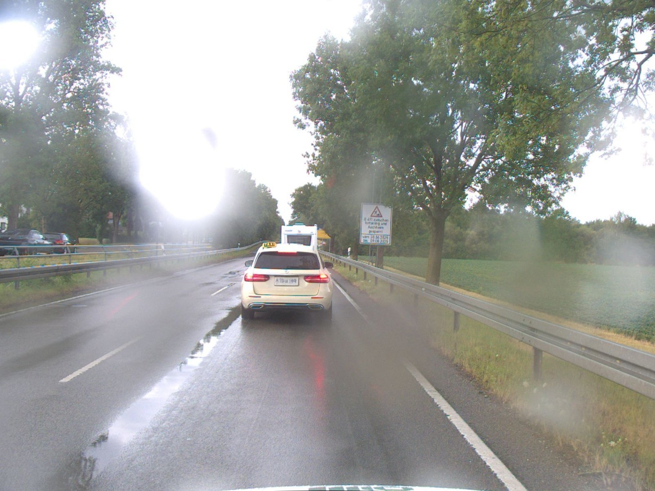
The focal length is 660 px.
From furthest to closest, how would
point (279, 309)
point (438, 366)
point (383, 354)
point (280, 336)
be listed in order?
1. point (279, 309)
2. point (280, 336)
3. point (383, 354)
4. point (438, 366)

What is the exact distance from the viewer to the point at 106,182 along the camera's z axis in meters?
77.9

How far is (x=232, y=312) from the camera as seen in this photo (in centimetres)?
1215

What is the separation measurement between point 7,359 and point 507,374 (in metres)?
6.25

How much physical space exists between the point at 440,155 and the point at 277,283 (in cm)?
1822

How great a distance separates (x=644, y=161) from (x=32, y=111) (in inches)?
2070

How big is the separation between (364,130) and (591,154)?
13.2m

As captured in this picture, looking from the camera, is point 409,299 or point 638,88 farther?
point 409,299

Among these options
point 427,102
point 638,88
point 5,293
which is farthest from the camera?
point 427,102

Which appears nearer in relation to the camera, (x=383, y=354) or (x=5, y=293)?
(x=383, y=354)

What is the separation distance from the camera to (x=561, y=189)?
29.9 m

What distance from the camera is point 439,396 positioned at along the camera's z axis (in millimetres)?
6821

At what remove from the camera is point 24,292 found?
55.9 ft

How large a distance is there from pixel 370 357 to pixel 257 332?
10.0ft

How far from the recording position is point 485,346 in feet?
31.8

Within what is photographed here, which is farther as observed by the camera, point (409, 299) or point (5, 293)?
point (409, 299)

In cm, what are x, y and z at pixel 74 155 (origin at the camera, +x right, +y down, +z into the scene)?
(-2537, -859, 6610)

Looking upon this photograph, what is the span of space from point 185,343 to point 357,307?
21.9ft

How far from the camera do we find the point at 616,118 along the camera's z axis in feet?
49.6

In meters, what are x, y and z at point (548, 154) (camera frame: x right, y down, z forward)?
(9.31, -3.64, 27.80)

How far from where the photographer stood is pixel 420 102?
28.5 m

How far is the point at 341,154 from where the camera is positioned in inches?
987

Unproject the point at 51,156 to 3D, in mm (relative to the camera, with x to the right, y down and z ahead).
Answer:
(-22267, -6810, 53261)
